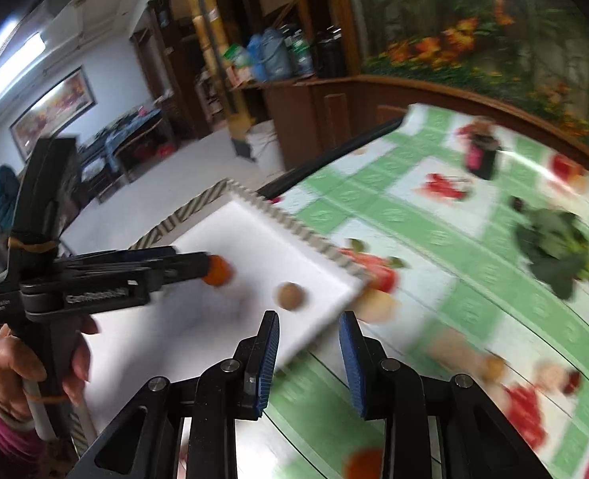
the brown round fruit at (290, 295) / the point at (176, 435) distance: 15.2 centimeters.
camera range to the brown round fruit at (290, 295): 19.6 centimeters.
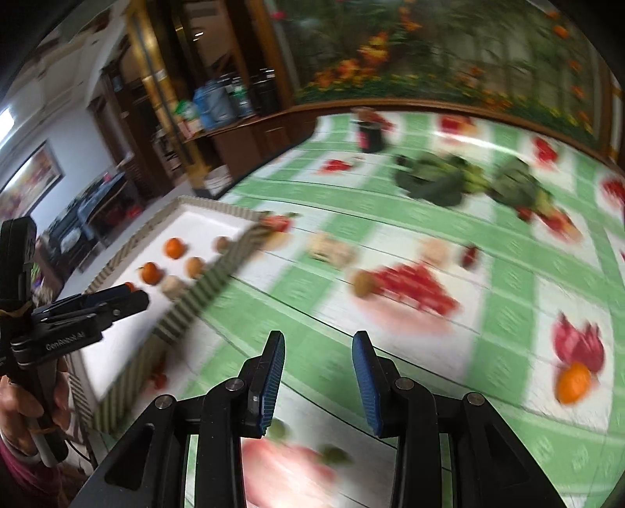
the green checked tablecloth at (508, 321) / the small red fruit at (471, 254) distance: 7.1 centimeters.
camera range to the green checked tablecloth at (508, 321): 15.6 centimeters.
